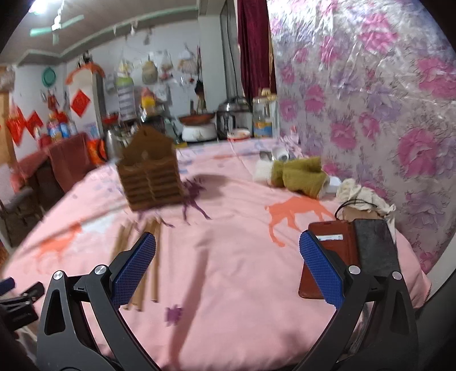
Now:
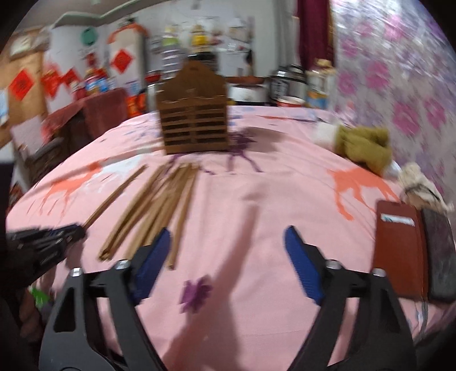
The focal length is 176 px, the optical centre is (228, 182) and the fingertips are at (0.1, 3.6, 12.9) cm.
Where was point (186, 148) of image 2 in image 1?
[148, 204]
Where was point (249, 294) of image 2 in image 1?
[208, 309]
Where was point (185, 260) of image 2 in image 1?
[162, 294]
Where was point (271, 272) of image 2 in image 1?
[221, 294]
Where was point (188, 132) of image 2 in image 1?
[147, 192]
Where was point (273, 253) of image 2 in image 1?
[221, 281]
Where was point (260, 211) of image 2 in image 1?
[210, 253]
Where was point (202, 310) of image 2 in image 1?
[180, 323]
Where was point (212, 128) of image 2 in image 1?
[167, 186]
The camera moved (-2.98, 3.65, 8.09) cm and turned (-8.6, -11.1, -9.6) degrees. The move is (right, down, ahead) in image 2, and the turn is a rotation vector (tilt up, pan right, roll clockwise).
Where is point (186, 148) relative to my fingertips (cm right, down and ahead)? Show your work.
Match in image 1: (148, 204)
Lens distortion: too large to triangulate
Estimated depth ≈ 35.2 cm
Right of the camera ≈ -8.7 cm
Down from the camera ≈ -7.1 cm
From the fingertips = (right, down, depth) - fingertips = (-8.7, -7.1, 35.2) - (0.1, 3.6, 12.9) = (-8.8, -10.7, 22.3) cm
Between the fingers? no
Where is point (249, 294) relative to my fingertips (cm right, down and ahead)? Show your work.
Match in image 1: (208, 309)
Lens distortion: too large to triangulate
Estimated depth ≈ 12.4 cm
Right of the camera ≈ 1.7 cm
Down from the camera ≈ 9.3 cm
From the fingertips = (right, down, depth) - fingertips = (1.7, 9.3, 12.4) - (0.1, 3.6, 12.9) = (1.6, 5.7, -0.5) cm
Between the fingers? no
